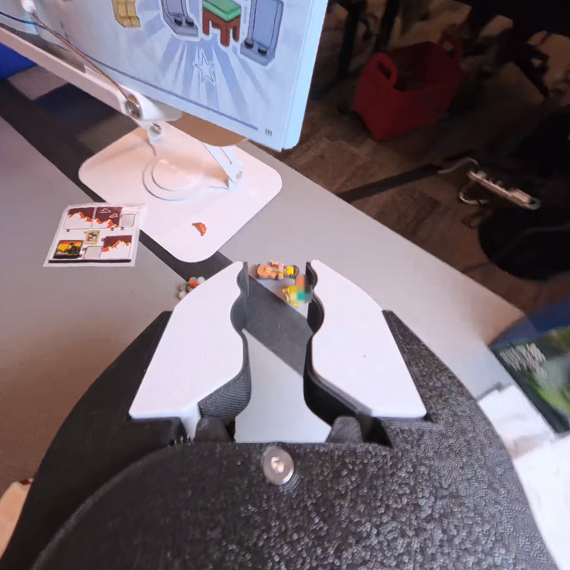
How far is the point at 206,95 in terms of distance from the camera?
0.128m

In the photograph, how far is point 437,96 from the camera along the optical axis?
4.216 ft

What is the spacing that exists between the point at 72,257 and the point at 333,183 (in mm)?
1213

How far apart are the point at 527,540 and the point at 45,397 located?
0.315 meters

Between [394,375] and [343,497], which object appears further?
[394,375]

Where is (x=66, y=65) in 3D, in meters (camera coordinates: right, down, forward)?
(-0.132, -0.133, 0.154)

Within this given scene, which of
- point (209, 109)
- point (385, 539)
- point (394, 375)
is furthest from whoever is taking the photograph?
point (209, 109)

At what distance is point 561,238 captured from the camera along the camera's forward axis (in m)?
1.102

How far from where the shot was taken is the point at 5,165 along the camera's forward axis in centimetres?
33.2

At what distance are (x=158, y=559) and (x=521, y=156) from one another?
1.751 m

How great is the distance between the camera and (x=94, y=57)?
14.2 cm

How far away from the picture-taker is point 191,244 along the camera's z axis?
289 mm

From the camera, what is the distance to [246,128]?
0.131 m

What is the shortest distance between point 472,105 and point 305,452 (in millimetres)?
2101

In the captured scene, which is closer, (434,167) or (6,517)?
(6,517)

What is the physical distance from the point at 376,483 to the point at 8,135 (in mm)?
564

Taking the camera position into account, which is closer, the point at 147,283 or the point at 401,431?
the point at 401,431

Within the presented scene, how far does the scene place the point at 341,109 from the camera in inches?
59.04

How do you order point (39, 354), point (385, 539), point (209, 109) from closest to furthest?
point (385, 539), point (209, 109), point (39, 354)

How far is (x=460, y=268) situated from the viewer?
1.126 meters

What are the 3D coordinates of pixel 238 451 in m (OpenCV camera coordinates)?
(-0.009, 0.032, 0.052)

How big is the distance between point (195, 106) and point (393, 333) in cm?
14.4

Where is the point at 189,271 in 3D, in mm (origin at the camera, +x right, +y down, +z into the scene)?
(-104, -15, 280)
